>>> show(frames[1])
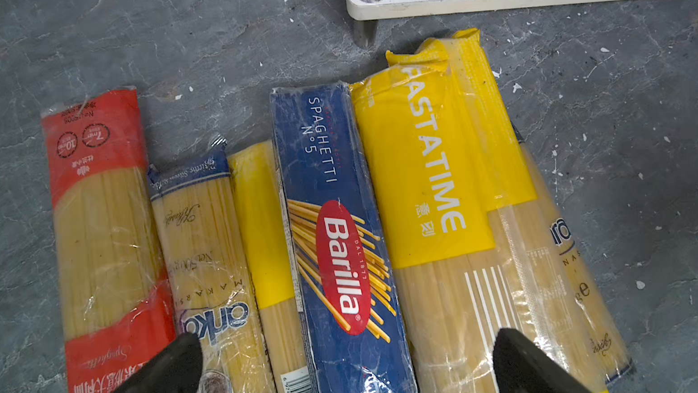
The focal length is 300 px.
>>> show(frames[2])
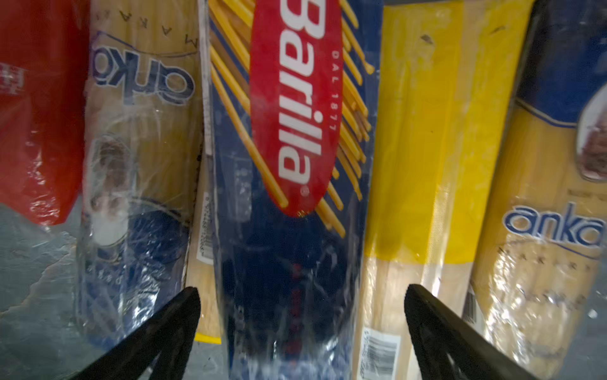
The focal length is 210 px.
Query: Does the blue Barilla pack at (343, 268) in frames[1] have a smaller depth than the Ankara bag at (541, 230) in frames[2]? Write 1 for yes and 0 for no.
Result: 0
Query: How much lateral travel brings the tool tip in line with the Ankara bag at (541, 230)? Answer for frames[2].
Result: 149 mm to the right.
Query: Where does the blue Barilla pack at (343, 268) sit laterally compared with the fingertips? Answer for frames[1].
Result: 2 mm to the left.
